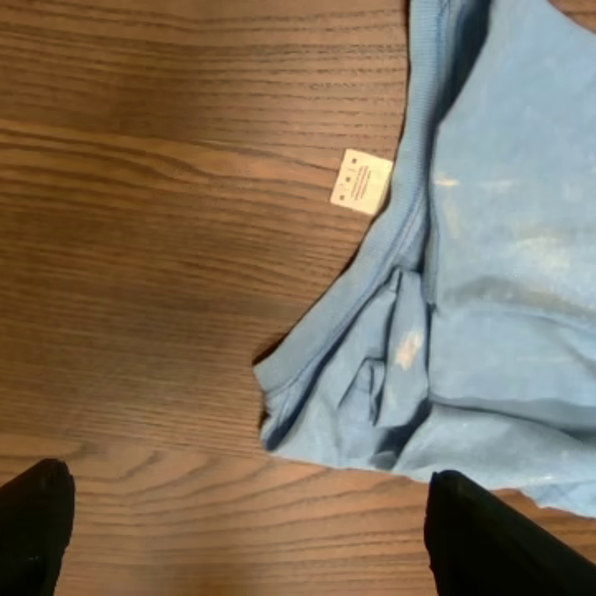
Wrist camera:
Suppose a camera move to centre the fabric seen at 588,280 is too large. Which side of centre will the fabric seen at 588,280 end up on, left or right?
Answer: Left
Is the fabric seen at 588,280 closer to the right or left edge of the photo?
Answer: Right
